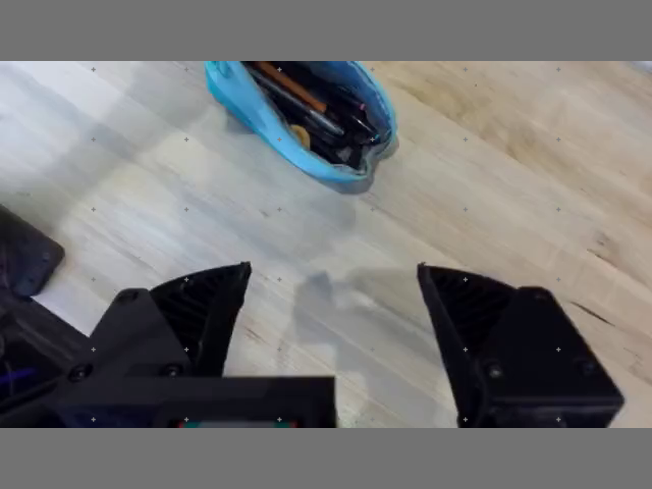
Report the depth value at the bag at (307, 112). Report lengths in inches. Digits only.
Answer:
16.0
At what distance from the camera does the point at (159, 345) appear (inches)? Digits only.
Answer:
4.5
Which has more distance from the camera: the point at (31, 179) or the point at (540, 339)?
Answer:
point at (31, 179)
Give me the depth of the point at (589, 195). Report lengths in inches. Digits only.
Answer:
16.8
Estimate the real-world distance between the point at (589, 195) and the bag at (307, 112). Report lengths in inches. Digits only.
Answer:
13.2
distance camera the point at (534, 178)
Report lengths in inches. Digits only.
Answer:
17.0
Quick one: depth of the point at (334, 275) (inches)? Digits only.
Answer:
17.2
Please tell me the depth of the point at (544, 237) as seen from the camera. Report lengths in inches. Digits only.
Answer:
16.8
